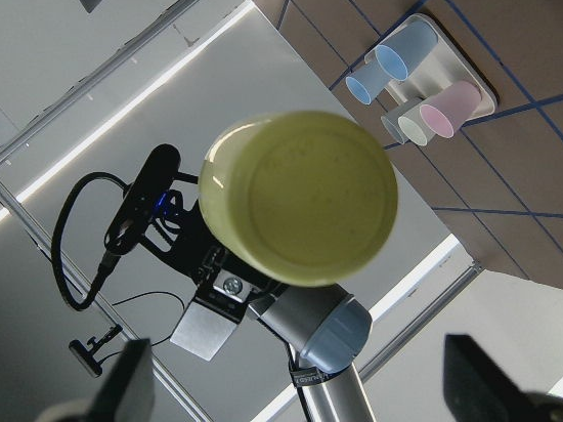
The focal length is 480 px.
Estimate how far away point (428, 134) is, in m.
0.925
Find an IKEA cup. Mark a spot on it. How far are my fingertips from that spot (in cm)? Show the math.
Where the fingertips would meet: at (295, 347), depth ≈ 16.0 cm
IKEA cup: at (367, 81), depth ≈ 99.3 cm
Forward = object depth - fingertip depth = 99.3 - 16.0 = 83.3 cm
Right of the fingertips ≈ 21.3 cm
Down from the fingertips ≈ -25.5 cm
Distance = sqrt(forward^2 + right^2 + down^2) = sqrt(83.3^2 + 21.3^2 + (-25.5)^2) = 89.7 cm
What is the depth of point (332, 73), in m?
1.324
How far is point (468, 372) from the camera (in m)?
0.128
